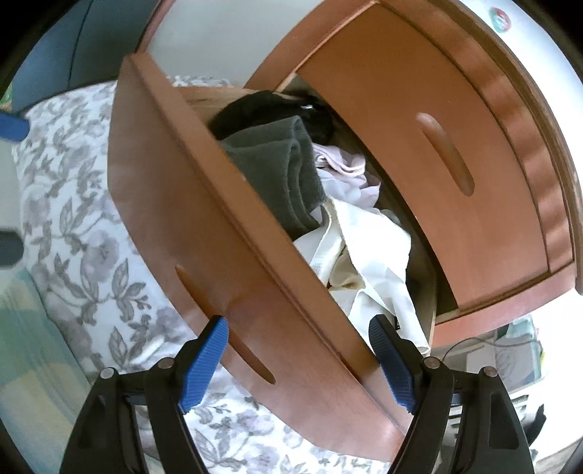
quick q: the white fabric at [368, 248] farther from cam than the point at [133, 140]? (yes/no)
yes
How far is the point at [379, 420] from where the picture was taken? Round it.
Approximately 4 in.
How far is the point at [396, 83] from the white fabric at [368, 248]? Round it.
The distance is about 7 in.
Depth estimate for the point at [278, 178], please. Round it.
Around 6 in.
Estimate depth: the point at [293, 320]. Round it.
3 in or so.
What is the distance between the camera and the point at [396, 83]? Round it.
It's roughly 6 in from the lens.
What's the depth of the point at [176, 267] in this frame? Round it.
Around 5 in.
